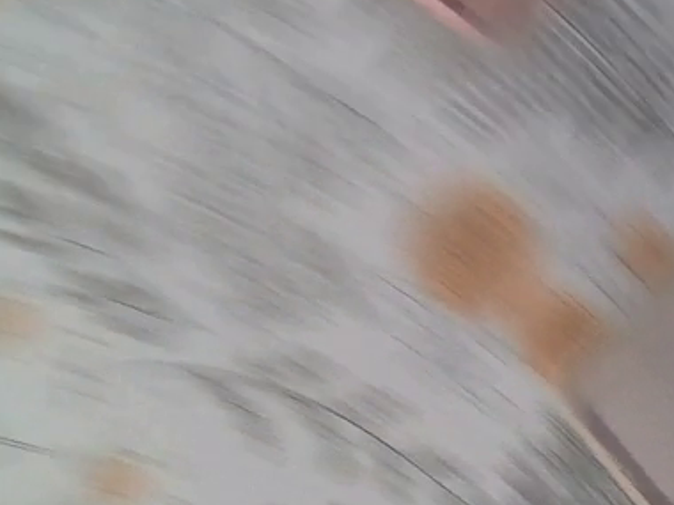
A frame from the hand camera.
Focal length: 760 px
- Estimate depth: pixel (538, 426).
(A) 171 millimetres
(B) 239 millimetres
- B
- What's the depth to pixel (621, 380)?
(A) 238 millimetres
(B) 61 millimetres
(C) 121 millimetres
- A
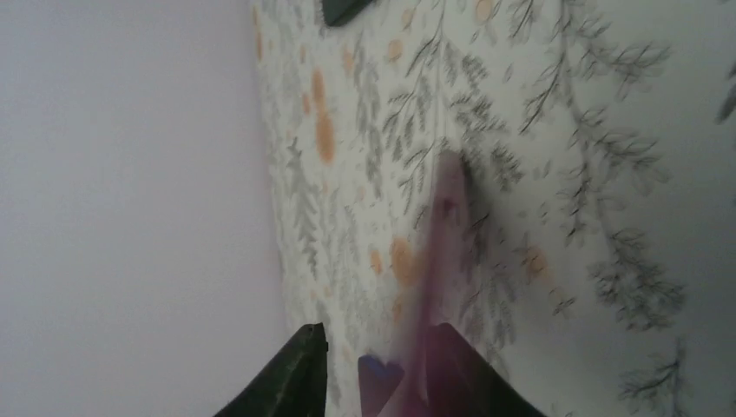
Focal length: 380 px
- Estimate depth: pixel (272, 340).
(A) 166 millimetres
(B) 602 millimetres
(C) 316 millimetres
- B
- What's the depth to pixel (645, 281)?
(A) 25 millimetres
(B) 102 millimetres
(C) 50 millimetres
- B
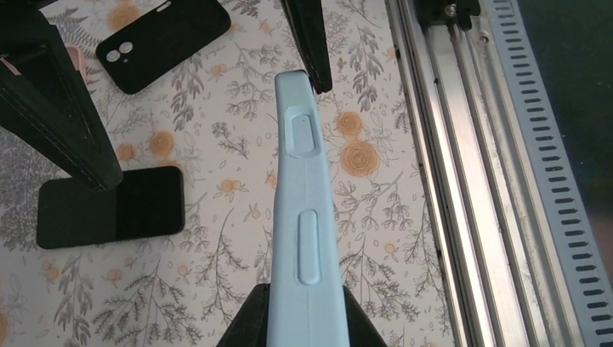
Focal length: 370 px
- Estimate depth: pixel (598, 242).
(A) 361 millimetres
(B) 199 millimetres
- A
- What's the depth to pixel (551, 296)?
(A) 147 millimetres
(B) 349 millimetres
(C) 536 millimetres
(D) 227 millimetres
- B
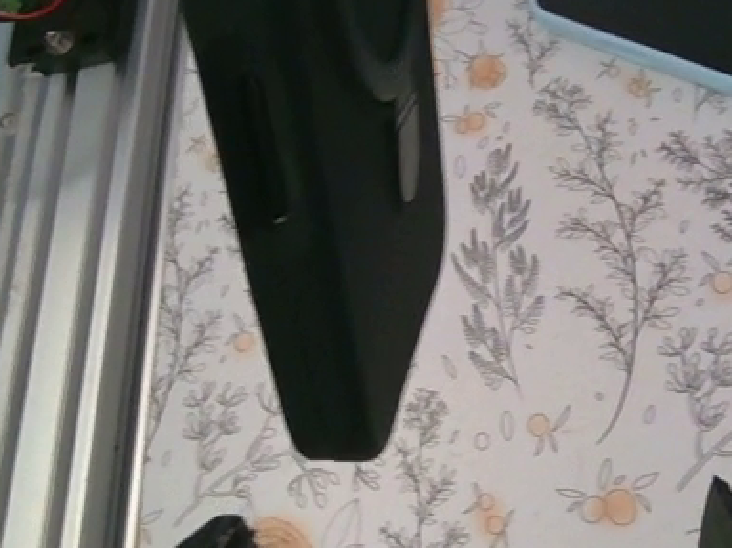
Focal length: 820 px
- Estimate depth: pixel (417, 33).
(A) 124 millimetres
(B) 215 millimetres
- A
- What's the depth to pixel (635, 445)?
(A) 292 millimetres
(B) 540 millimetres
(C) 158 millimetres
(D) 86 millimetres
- A
